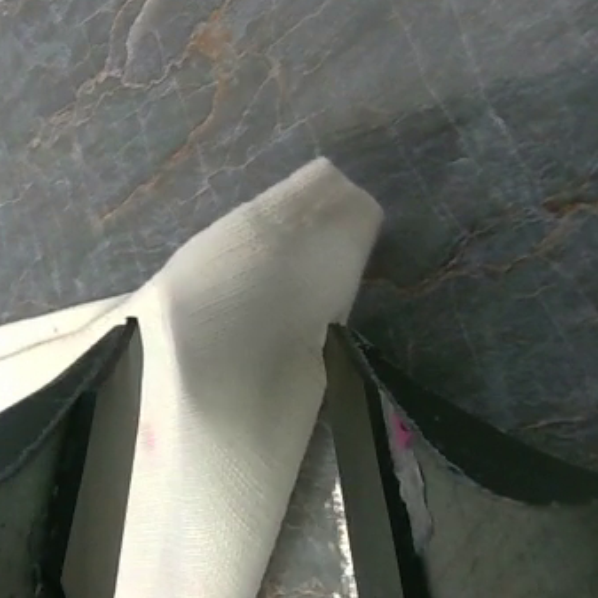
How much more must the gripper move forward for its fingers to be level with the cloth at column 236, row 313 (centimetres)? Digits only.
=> 0.9
